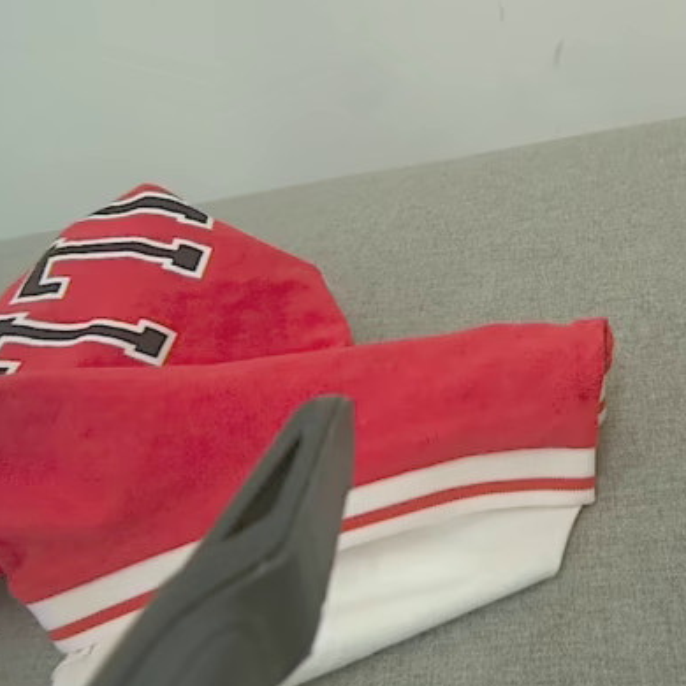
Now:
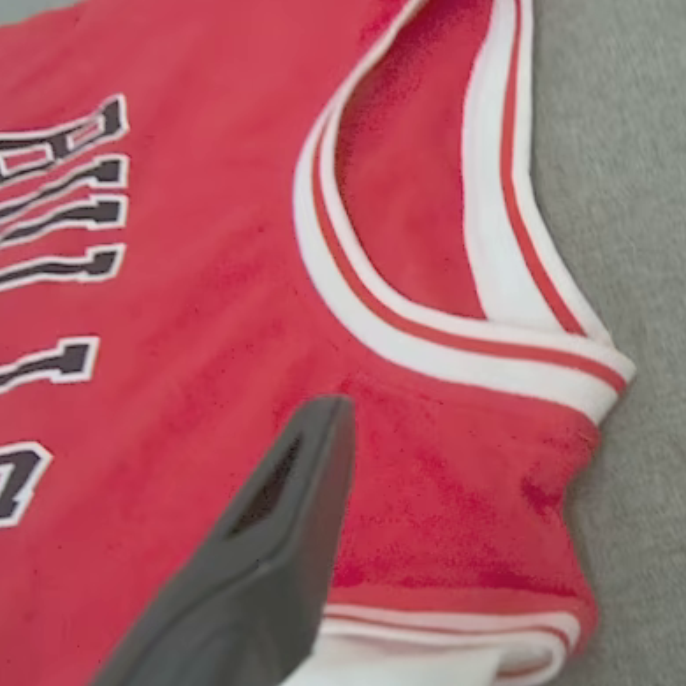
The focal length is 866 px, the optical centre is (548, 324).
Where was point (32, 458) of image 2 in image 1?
hidden
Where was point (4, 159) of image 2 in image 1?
hidden
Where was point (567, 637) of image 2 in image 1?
out of view
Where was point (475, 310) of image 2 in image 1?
out of view
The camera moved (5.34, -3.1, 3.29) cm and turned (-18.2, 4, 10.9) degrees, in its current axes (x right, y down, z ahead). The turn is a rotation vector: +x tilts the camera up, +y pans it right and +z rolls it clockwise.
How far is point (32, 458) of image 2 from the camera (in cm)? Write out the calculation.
Same point in image 1: hidden, so can't triangulate
Depth by eye ~ 21.4 cm
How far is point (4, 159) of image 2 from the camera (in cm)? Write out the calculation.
Same point in image 1: hidden, so can't triangulate
Depth by eye ~ 28.1 cm
